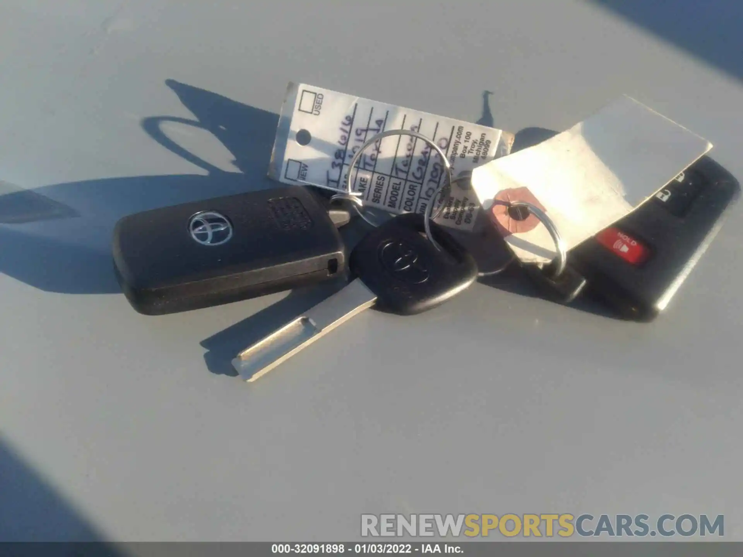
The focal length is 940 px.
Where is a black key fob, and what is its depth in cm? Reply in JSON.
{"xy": [224, 250], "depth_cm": 26.2}
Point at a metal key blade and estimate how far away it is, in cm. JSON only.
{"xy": [304, 330], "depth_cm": 26.6}
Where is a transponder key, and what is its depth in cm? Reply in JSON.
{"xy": [375, 284], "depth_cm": 27.4}
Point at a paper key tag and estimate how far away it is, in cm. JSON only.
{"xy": [389, 159], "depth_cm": 29.3}
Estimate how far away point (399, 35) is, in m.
0.34
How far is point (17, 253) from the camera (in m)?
0.28
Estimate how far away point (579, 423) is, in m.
0.26
